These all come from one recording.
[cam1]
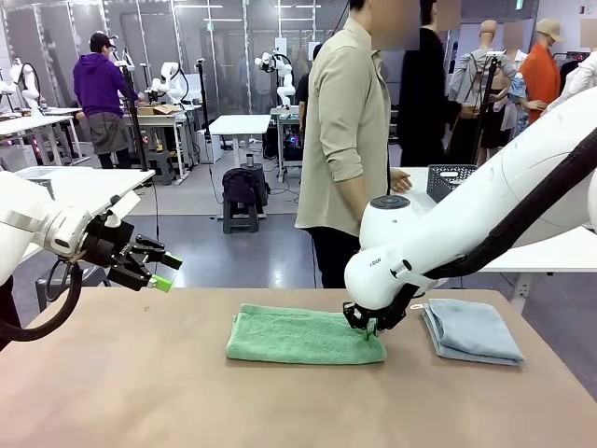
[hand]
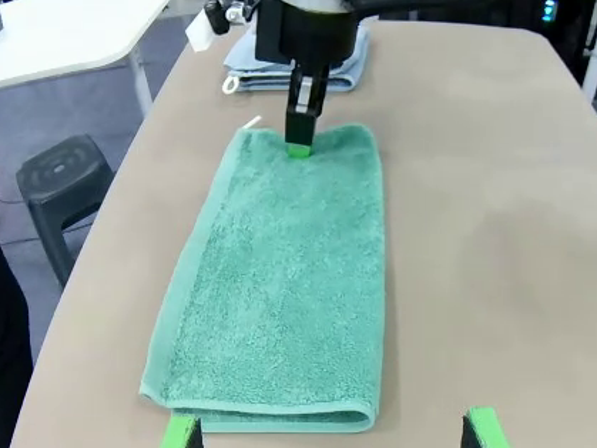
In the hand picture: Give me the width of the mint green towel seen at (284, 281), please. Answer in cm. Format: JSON {"answer_cm": 18.2}
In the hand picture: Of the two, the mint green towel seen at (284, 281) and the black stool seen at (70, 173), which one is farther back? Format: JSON {"answer": "black stool"}
